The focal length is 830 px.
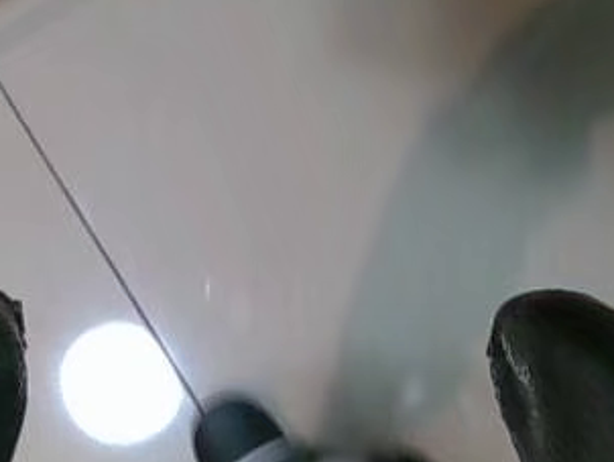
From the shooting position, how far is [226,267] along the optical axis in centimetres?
63.7

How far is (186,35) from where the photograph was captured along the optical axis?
64.7cm

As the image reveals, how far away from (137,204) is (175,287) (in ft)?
0.232

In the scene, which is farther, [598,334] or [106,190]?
[106,190]

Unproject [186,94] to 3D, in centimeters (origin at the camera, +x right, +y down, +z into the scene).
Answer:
(-9.5, -10.6, 64.5)

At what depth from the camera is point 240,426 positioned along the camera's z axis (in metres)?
0.593

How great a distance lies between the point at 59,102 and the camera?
2.058ft

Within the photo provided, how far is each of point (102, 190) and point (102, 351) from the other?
12.3cm

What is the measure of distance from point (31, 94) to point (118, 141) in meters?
0.077

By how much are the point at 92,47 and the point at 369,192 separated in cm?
24.4

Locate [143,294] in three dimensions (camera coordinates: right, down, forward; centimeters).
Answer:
(-12.5, 4.9, 62.4)

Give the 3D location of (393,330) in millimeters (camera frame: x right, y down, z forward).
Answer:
(64, 76, 646)

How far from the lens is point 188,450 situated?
610 millimetres

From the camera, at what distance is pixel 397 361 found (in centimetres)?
64.3

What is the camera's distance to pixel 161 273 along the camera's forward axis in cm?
62.9

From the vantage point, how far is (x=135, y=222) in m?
0.630

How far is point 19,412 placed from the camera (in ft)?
0.312

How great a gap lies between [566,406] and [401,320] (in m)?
0.566

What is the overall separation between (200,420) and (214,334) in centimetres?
6.4
